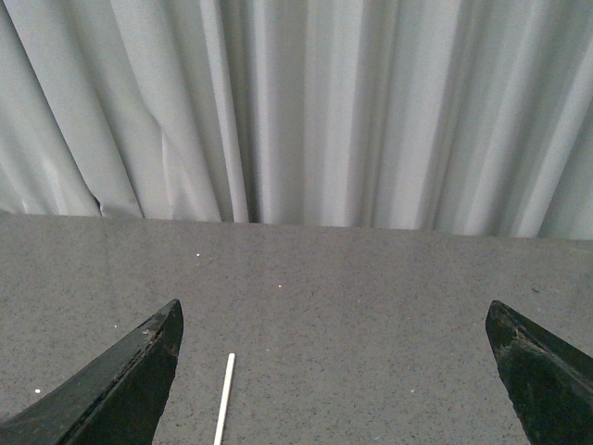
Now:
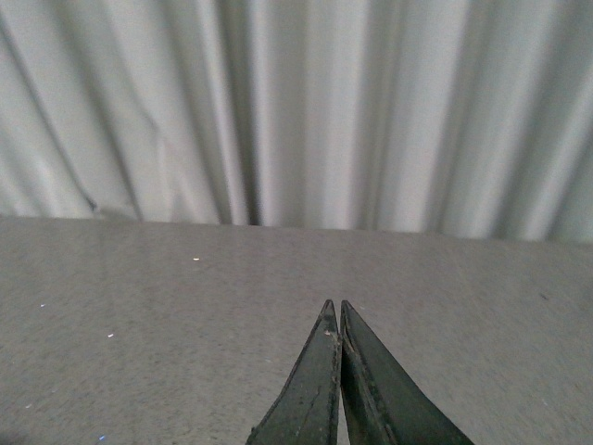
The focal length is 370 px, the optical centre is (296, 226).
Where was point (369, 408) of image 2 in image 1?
on the gripper
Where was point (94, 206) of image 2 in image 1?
[99, 204]
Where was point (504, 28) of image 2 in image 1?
[495, 31]
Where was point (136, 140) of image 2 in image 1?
[140, 139]
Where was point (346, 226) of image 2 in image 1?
[344, 223]
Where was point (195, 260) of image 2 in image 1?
[198, 255]
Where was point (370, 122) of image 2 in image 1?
[366, 122]
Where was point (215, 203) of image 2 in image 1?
[216, 201]
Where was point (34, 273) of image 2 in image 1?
[41, 267]
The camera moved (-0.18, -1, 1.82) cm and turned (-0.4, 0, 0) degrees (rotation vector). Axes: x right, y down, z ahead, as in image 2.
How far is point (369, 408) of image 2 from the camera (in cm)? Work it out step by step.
Same point in image 1: it moves with the camera, so can't triangulate
Estimated depth ≈ 6.8 cm
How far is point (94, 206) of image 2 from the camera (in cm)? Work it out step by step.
Same point in image 1: (99, 204)
Lens distortion: small
With the camera's turn undone = (99, 204) rotated by (0.4, 0, 0) degrees = (99, 201)
Shift in x = 99 - 94 = 5 px, too small to triangulate
Estimated depth ≈ 69.7 cm
